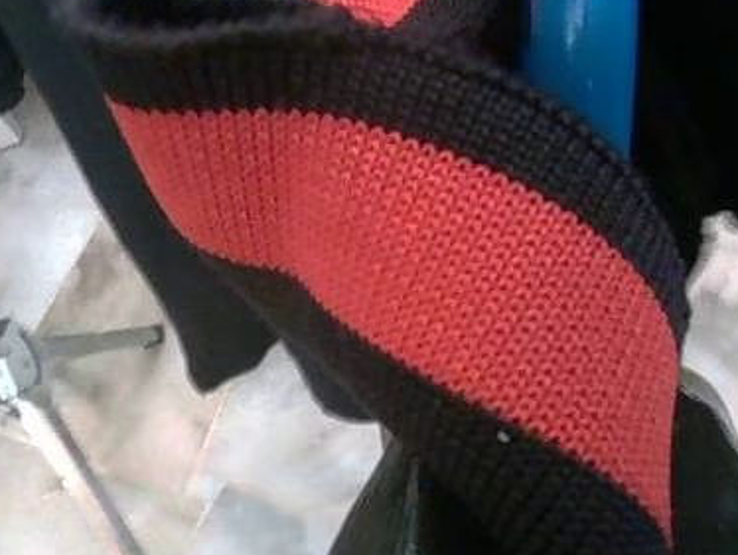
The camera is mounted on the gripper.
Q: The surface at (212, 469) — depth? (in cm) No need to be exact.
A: approx. 100 cm
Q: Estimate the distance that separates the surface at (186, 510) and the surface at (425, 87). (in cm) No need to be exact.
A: approx. 99 cm
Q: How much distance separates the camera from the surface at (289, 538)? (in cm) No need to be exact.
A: approx. 92 cm
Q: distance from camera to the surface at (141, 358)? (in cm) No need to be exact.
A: approx. 112 cm
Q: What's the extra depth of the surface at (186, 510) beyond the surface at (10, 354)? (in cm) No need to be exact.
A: approx. 22 cm
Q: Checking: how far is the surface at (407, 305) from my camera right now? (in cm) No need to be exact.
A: approx. 6 cm
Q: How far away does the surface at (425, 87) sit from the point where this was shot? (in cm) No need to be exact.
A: approx. 5 cm
